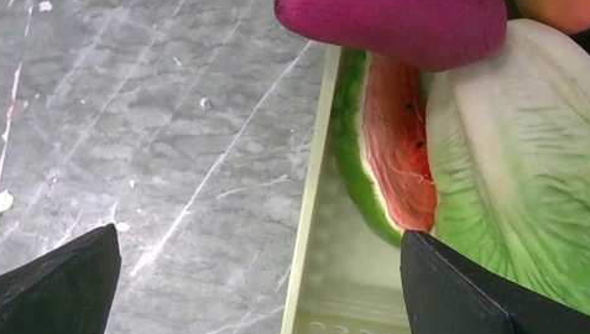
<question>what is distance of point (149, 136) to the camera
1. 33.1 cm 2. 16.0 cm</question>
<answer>1.</answer>
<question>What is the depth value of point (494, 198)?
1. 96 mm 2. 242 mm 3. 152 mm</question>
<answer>2.</answer>
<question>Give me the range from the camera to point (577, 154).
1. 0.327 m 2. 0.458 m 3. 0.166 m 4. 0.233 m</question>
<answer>4.</answer>
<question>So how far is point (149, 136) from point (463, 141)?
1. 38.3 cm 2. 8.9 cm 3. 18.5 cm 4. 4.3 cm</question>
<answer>3.</answer>
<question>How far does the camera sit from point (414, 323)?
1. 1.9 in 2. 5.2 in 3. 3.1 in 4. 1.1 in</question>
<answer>2.</answer>
